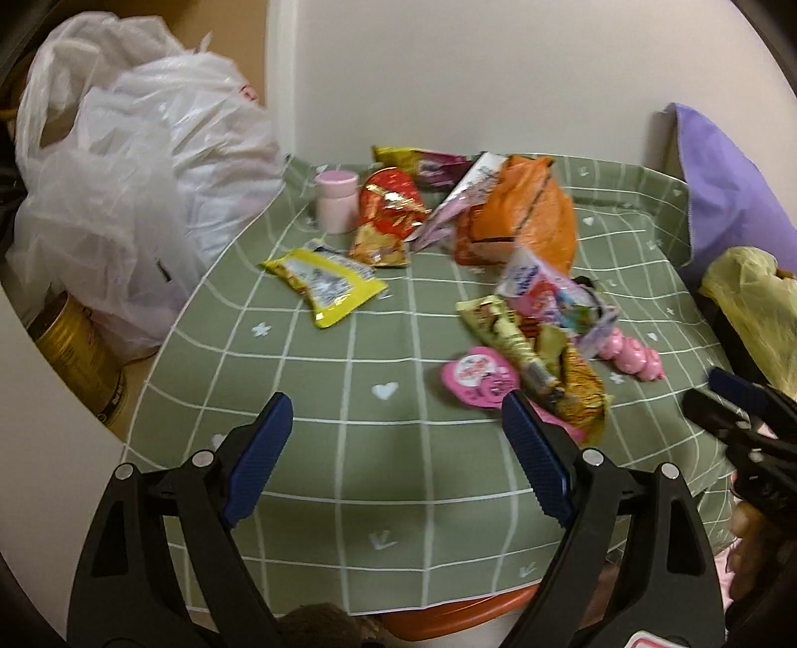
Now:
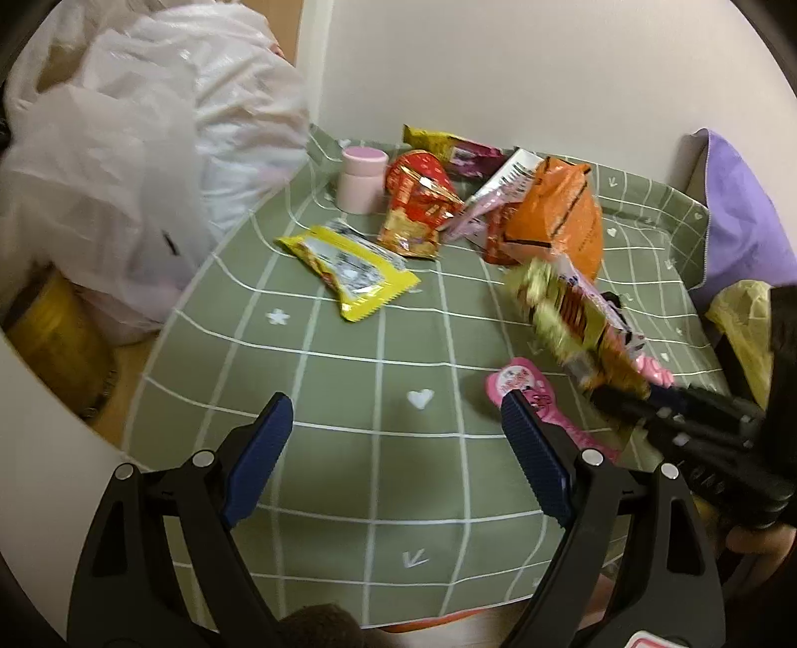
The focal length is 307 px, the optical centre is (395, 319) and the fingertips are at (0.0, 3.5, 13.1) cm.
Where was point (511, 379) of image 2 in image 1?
[470, 367]
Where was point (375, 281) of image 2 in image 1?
[343, 290]
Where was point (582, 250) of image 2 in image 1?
[552, 241]
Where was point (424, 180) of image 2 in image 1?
[390, 194]
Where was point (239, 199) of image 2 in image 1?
[222, 229]
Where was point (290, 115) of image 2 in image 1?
[260, 151]
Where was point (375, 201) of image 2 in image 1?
[351, 219]
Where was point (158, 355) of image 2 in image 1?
[156, 366]
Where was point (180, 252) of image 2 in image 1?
[172, 278]
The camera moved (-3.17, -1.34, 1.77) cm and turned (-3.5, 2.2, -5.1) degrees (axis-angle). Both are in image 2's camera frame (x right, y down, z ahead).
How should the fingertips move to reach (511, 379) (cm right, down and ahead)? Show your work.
Match in image 1: (470, 367)
Lens distortion: too large to triangulate
Estimated depth ≈ 17.3 cm
Right of the camera ≈ 7.0 cm
Down from the camera ≈ 3.6 cm
Offset = (right, down, depth) − fingertips = (7.0, 3.6, 17.3) − (0.0, 3.5, 13.1) = (7.0, 0.1, 4.2) cm
Between the fingers? no
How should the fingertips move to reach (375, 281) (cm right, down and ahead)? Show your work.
Match in image 1: (343, 290)
Lens distortion: small
Without the rotation = (343, 290) rotated by (3.5, -2.2, 5.1) degrees = (334, 266)
Shift in x = 334 − 375 = -41 px
Pixels from centre = 334 − 395 = -61 px
Depth = (focal length × move right − pixels from centre × move ahead) ÷ shift = (307 × (-3.17) − (-61) × 1.77) ÷ (-41) = (-973.19 − (-107.97)) ÷ (-41) = -865.22 ÷ (-41) = 21.1 cm
Right of the camera = (x − centre x) × depth ÷ focal length = (375 − 395) × 21.1 ÷ 307 = -1.4 cm
Down from the camera = (y − centre y) × depth ÷ focal length = (281 − 319) × 21.1 ÷ 307 = -2.6 cm
Offset = (right, down, depth) − fingertips = (-1.4, -2.6, 21.1) − (0.0, 3.5, 13.1) = (-1.4, -6.1, 8.0) cm
Between the fingers? no
